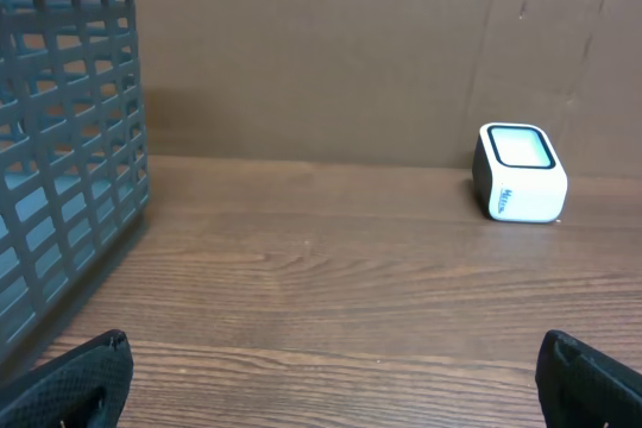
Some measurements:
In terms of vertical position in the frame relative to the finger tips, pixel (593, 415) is further down.
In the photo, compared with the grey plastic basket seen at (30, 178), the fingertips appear lower.
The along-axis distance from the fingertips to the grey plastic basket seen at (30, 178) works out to 151 millimeters.
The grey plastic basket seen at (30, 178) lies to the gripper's left.
